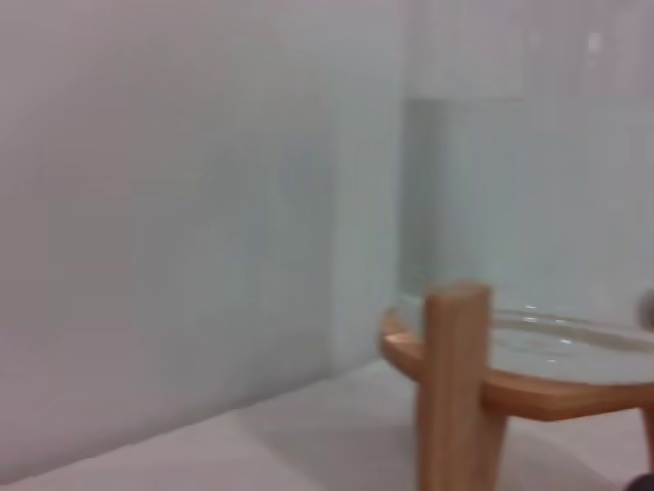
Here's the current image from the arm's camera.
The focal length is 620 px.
The scene depth at point x=358, y=427 is 17.4 inches.
Comparing point x=169, y=365 with point x=93, y=20, the object at greater depth is point x=169, y=365.
For point x=152, y=149 versus point x=248, y=267, closer to the camera is point x=152, y=149.
The camera is separated from point x=57, y=201 by 14.2 inches.
